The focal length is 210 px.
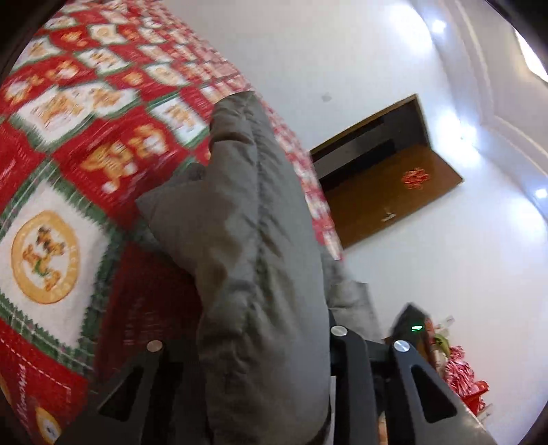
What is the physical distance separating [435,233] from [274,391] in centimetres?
220.7

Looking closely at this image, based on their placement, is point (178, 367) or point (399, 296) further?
point (399, 296)

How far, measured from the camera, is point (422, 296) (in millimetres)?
1443

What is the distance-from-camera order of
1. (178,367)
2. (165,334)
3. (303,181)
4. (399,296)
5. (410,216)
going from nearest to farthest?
(178,367) → (165,334) → (303,181) → (399,296) → (410,216)

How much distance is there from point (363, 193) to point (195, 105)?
246.6 cm

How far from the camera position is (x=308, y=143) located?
2.107 m

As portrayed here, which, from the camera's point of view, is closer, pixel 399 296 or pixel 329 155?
pixel 399 296

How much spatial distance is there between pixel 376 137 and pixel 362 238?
8.216 feet

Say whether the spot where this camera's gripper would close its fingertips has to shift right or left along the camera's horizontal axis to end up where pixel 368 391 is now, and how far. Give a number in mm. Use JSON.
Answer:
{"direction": "right", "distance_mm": 28}

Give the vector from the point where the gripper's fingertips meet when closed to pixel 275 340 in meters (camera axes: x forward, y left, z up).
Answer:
(-0.069, 0.000, 0.001)

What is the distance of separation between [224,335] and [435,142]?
3112 mm

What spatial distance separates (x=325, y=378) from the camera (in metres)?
0.060

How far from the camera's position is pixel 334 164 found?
3.901 meters

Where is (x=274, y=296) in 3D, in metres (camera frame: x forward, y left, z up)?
(0.070, 0.001, -0.021)

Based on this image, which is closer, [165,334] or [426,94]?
[165,334]

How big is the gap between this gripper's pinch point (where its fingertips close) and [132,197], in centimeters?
12.7

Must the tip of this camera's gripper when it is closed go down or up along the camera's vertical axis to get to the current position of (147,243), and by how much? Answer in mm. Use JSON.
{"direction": "up", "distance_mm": 29}

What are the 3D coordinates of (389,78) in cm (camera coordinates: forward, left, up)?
(149.0, -116.8, 162.4)

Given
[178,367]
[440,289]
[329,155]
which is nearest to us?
[178,367]

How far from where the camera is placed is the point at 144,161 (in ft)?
0.512

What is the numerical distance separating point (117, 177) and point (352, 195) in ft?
8.762

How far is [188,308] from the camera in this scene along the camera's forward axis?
13.5 cm

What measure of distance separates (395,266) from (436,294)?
51.6 centimetres

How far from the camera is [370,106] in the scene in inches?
69.18

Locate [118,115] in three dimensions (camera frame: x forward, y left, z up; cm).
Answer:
(14.1, 15.8, 12.0)

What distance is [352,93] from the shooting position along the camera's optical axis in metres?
1.670

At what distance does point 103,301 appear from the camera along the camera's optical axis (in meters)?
0.085
